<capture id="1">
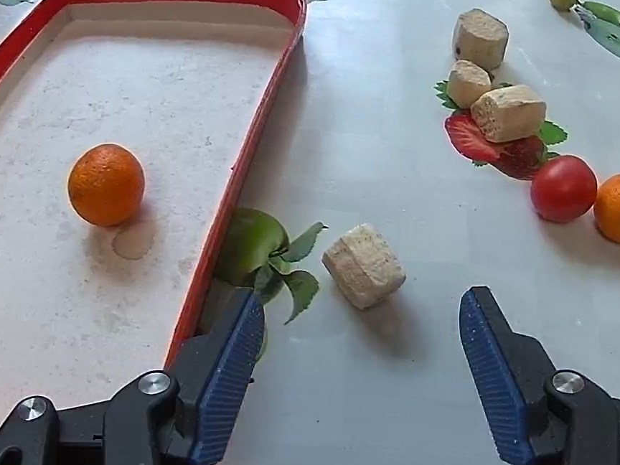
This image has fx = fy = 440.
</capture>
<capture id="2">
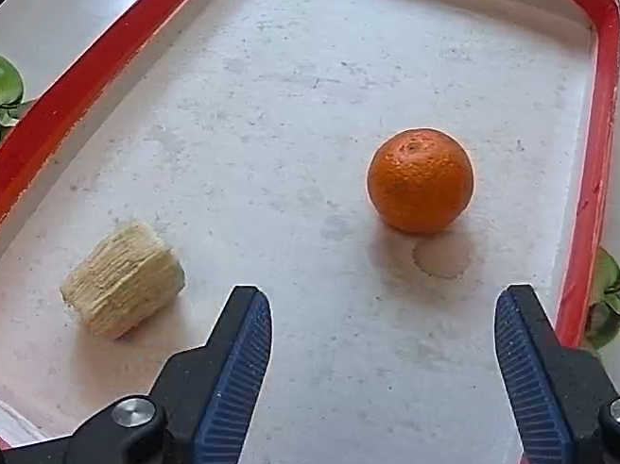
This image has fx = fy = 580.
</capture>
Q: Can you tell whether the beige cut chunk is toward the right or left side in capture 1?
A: right
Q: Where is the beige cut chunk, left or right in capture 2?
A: left
